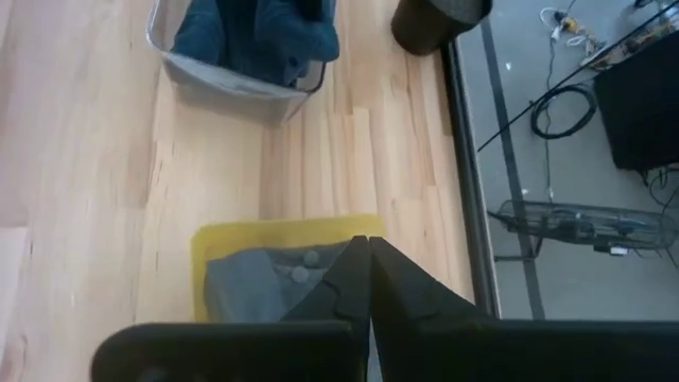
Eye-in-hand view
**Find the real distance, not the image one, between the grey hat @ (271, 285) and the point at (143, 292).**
5.9 inches

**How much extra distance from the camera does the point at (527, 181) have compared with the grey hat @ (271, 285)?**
57.6 inches

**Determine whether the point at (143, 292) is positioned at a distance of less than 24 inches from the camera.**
Yes

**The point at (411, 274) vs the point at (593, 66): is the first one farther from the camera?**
No

